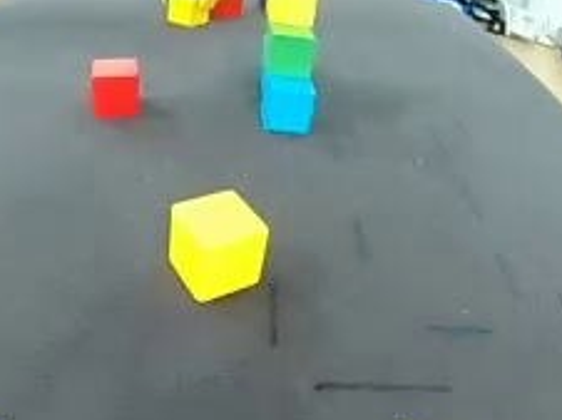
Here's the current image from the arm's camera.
Which one is more distant from the lens: the blue cube located at (289, 98) or the yellow cube located at (217, 234)?

the blue cube

How wide do my fingers need to spread to hold the yellow cube located at (217, 234)? (in centimetres)

4.4 centimetres

